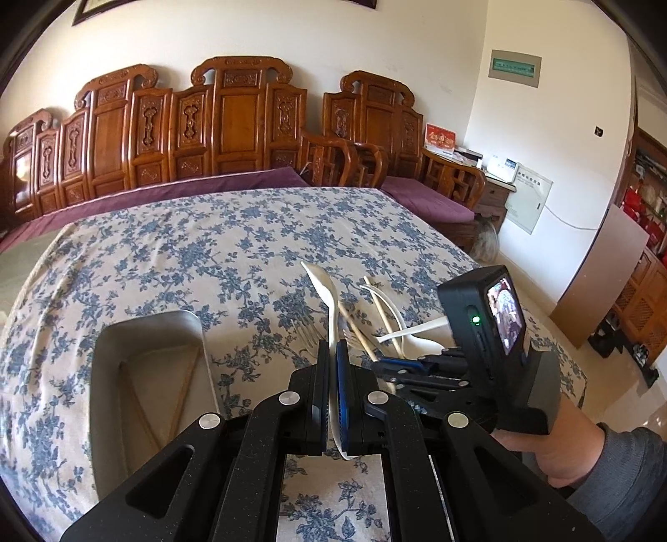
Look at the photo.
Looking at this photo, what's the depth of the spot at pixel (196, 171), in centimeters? around 104.1 centimeters
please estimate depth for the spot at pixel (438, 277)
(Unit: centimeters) around 43.9 centimeters
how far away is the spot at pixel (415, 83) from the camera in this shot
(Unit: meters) around 1.255 meters
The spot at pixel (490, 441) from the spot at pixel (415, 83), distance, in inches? around 74.7 inches
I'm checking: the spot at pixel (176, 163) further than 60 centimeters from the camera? yes
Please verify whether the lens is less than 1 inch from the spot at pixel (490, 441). no
